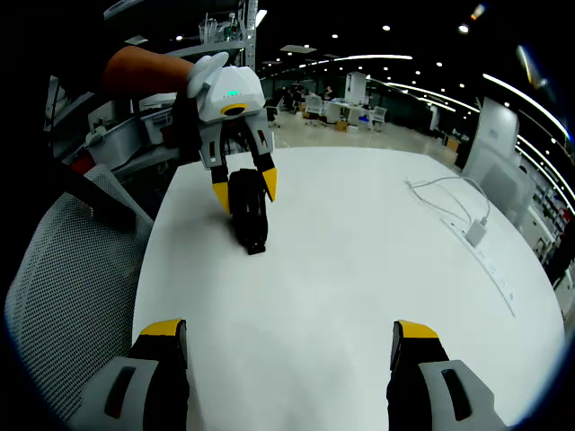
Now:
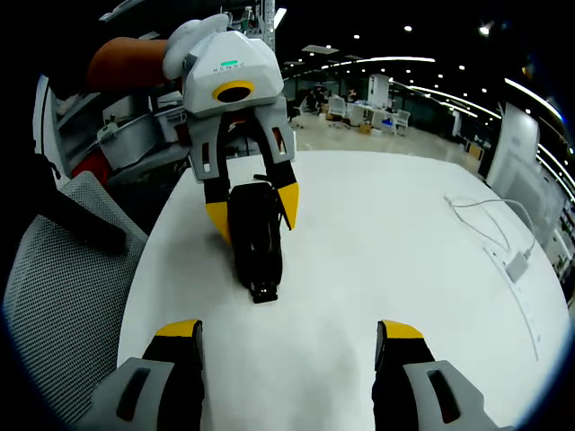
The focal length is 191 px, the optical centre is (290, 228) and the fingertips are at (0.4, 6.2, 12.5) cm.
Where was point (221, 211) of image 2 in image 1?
[223, 188]
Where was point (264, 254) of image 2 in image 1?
[255, 216]
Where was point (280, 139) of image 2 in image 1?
[263, 138]
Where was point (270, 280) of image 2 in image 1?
[259, 236]
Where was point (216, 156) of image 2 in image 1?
[220, 151]
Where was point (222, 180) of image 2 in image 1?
[223, 168]
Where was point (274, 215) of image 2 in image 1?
[261, 190]
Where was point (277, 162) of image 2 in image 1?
[261, 153]
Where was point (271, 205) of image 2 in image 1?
[259, 183]
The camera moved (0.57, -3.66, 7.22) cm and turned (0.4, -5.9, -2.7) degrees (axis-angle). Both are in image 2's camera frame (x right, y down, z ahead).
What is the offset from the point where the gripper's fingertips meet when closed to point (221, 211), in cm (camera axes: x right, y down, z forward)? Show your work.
In image 1: (223, 188)
Lens distortion: small
Without the rotation = (223, 188) rotated by (-0.4, 5.9, 2.7) degrees = (246, 188)
Disparity in x = 246 - 221 = 25 px
Pixels from centre = 246 - 290 = -44 px
Depth = (focal length · move right - pixels from centre · move ahead) / disparity = (191 · 0.57 - (-44) · 7.22) / 25 = (108.87 - (-317.68)) / 25 = 426.55 / 25 = 17.1 cm
Right of the camera ≈ -6.5 cm
Down from the camera ≈ -1.6 cm
Offset = (right, down, depth) - fingertips = (-6.5, -1.6, 17.1) - (0.4, 6.2, 12.5) = (-6.9, -7.8, 4.6) cm
Would the fingertips close on that exact spot? no
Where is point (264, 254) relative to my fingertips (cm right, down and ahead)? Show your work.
In image 1: (255, 216)
Lens distortion: small
Without the rotation = (255, 216) rotated by (-0.4, 5.9, 2.7) degrees = (276, 216)
Disparity in y = 216 - 254 = -38 px
Pixels from centre = 216 - 228 = -12 px
Depth = (focal length · move down - pixels from centre · move ahead) / disparity = (191 · (-3.66) - (-12) · 7.22) / (-38) = (-699.06 - (-86.64)) / (-38) = -612.42 / (-38) = 16.1 cm
Right of the camera = (x - centre x) · depth / focal length = (264 - 290) · 16.1 / 191 = -2.2 cm
Down from the camera = (y - centre y) · depth / focal length = (254 - 228) · 16.1 / 191 = 2.2 cm
Offset = (right, down, depth) - fingertips = (-2.2, 2.2, 16.1) - (0.4, 6.2, 12.5) = (-2.6, -4.0, 3.6) cm
Would the fingertips close on that exact spot? no
